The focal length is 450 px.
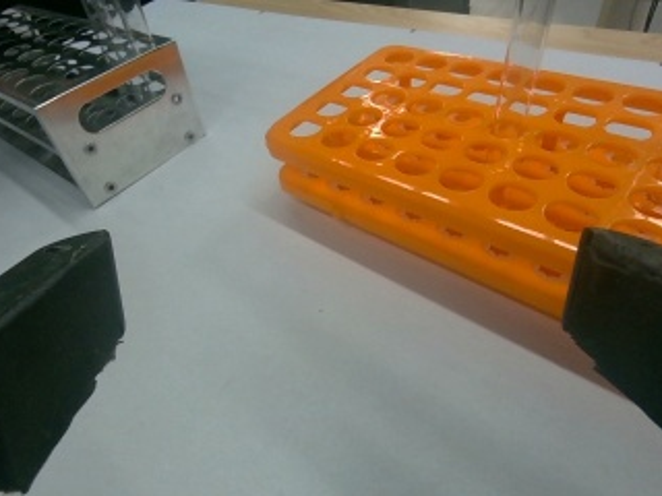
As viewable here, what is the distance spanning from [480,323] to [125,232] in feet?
0.689

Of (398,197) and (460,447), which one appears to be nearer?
(460,447)

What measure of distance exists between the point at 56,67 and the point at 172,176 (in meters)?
0.098

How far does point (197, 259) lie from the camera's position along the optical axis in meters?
0.249

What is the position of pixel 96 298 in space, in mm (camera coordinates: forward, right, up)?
(74, -40, -9)

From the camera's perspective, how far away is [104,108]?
285 mm

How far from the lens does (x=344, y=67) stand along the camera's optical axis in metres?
0.396

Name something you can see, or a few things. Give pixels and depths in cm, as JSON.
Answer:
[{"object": "orange rack", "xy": [536, 174], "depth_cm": 19.6}]

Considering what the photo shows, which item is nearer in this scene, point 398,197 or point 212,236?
point 398,197

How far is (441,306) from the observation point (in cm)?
20.9

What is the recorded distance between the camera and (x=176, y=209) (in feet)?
0.927

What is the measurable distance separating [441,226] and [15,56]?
12.37 inches

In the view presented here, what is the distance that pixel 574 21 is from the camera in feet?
6.607

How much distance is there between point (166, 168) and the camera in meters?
0.317

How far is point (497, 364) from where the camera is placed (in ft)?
0.611

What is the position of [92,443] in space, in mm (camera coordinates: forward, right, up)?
(179, -98, -80)

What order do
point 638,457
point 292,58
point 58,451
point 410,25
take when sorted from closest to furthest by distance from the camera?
point 638,457
point 58,451
point 292,58
point 410,25

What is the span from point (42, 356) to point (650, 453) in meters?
0.185
